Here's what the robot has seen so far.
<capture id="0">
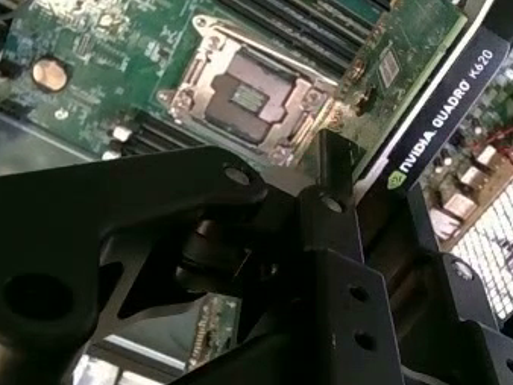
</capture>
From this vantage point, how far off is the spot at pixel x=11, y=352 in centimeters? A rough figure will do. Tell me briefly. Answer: The depth of the spot at pixel x=11, y=352 is 6 cm.
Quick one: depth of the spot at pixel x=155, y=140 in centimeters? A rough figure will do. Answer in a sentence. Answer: The spot at pixel x=155, y=140 has a depth from the camera of 41 cm.
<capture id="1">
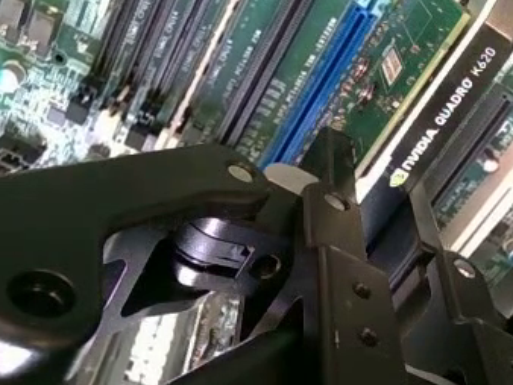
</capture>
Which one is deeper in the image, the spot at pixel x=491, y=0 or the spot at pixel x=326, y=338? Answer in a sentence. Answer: For the spot at pixel x=326, y=338 versus the spot at pixel x=491, y=0, the deeper object is the spot at pixel x=491, y=0.
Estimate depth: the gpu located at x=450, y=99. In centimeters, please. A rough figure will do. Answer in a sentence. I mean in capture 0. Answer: From the lens, the gpu located at x=450, y=99 is about 12 cm away.
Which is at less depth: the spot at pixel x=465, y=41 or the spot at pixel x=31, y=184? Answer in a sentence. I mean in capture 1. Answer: Looking at the spot at pixel x=465, y=41 and the spot at pixel x=31, y=184, the camera sits closer to the spot at pixel x=31, y=184.
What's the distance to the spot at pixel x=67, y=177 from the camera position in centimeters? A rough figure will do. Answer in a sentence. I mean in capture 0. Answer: In camera coordinates, the spot at pixel x=67, y=177 has a depth of 9 cm.
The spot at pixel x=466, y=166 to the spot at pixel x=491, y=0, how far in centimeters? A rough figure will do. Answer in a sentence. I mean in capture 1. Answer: Measured point to point, the spot at pixel x=466, y=166 and the spot at pixel x=491, y=0 are 12 cm apart.
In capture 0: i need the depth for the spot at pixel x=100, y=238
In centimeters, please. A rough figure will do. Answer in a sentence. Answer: Relative to the camera, the spot at pixel x=100, y=238 sits at a depth of 8 cm.
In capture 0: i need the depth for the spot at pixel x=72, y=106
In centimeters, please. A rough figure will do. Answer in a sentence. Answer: The spot at pixel x=72, y=106 is at a depth of 41 cm.
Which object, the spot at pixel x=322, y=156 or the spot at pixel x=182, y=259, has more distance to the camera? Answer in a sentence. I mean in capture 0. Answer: Out of the spot at pixel x=322, y=156 and the spot at pixel x=182, y=259, the one further from the camera is the spot at pixel x=322, y=156.
